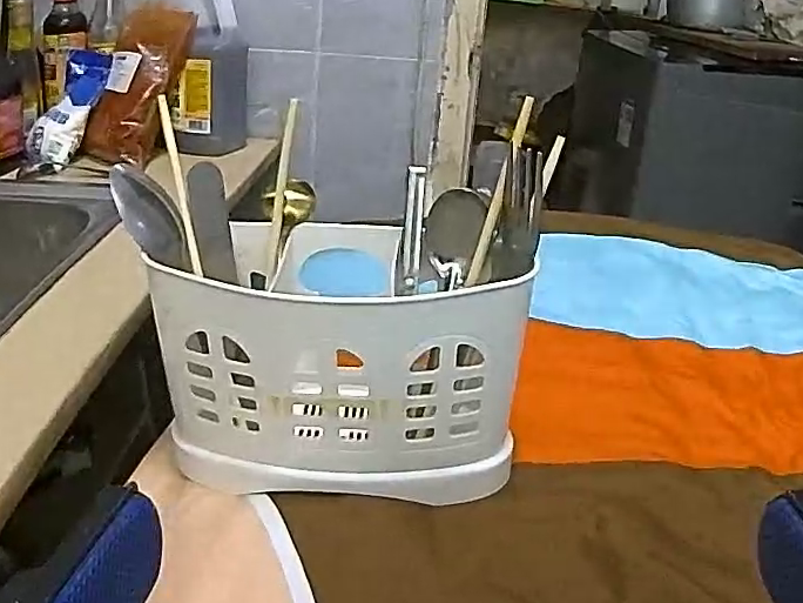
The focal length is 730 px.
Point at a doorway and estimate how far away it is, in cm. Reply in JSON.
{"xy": [533, 13], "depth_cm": 209.6}
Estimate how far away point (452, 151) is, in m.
0.971
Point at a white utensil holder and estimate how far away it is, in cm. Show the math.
Pixel: (292, 390)
Edge pixels: (162, 350), (515, 371)
Size in pixels = sqrt((515 - 162)^2 + (371 - 350)^2) = 354 px
Physical size ≈ 17.5 cm
Distance from the camera = focal length * physical size / size in pixels = 730 * 17.5 / 354 = 36.1 cm
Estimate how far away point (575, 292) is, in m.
0.587
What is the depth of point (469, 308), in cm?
32.0
